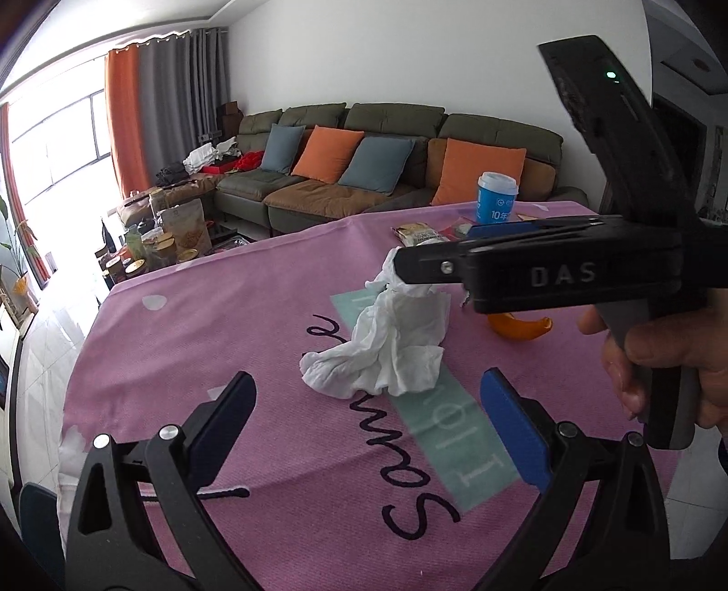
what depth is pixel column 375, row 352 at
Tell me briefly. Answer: Estimated at 164 mm.
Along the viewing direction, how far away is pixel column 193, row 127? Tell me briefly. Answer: Around 2362 mm.
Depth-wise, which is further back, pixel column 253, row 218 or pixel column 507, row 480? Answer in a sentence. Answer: Pixel column 253, row 218 is the more distant one.
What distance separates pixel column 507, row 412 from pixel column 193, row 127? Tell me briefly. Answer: Best guess: 3660 mm.
